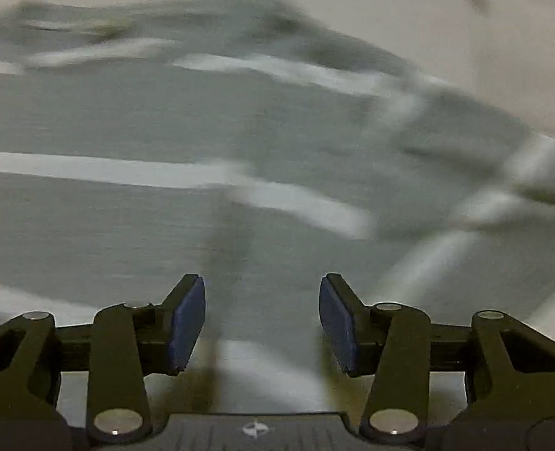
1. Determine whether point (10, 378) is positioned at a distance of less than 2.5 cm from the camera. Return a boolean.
False
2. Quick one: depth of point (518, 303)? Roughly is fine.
19 cm
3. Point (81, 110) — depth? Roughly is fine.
25 cm
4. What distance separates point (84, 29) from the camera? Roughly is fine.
28 cm
